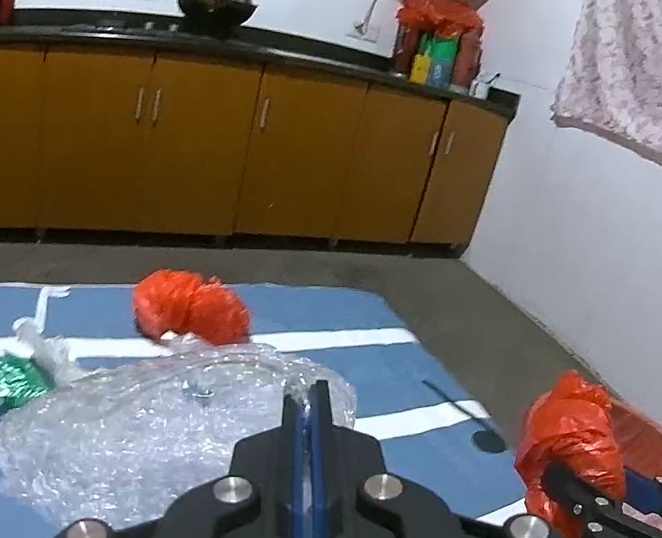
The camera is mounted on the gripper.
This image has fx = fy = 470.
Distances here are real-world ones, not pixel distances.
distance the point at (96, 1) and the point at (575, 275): Approx. 2.27 m.
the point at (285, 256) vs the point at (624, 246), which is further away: The point at (285, 256).
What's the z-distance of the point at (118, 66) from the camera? Approx. 1.32 m.
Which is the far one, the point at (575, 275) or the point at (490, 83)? The point at (490, 83).
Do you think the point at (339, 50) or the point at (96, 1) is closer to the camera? The point at (96, 1).
